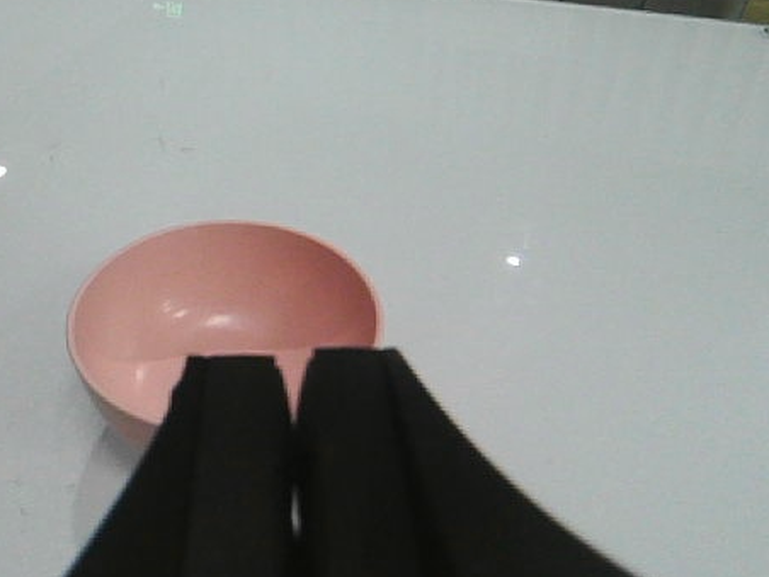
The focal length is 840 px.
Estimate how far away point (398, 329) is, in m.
0.43
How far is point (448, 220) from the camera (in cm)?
51.8
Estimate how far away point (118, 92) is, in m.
0.66
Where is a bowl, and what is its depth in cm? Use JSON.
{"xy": [201, 290], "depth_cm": 40.9}
